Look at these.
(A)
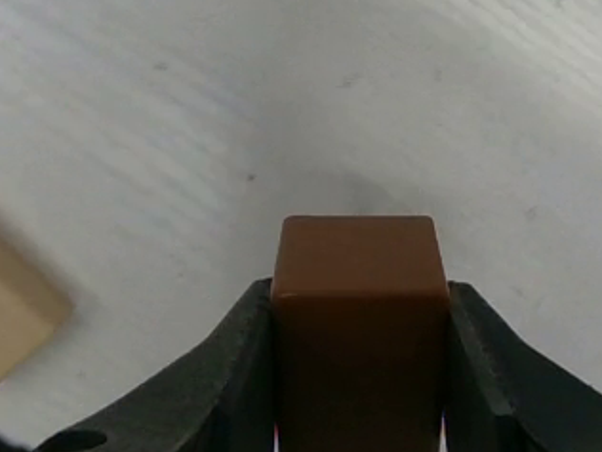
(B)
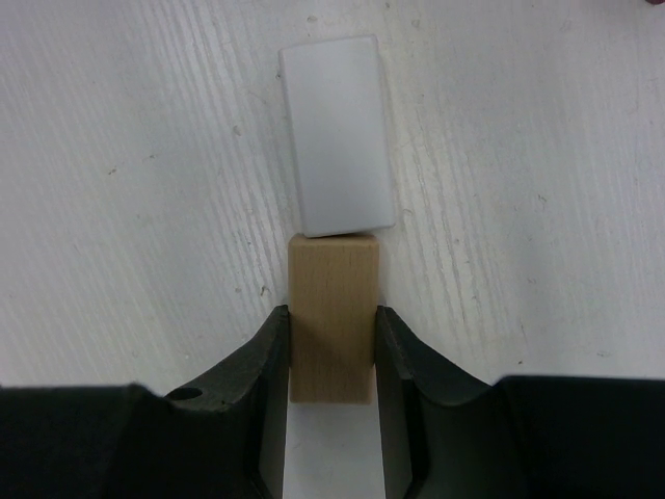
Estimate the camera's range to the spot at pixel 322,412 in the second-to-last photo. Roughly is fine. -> Approx. 5 inches
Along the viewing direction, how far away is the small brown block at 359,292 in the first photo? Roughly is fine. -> Approx. 5 inches
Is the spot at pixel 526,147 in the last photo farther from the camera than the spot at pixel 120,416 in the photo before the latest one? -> Yes
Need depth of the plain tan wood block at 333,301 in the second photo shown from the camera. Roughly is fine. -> Approx. 5 inches
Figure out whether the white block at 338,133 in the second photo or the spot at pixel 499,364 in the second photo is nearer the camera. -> The white block at 338,133 in the second photo
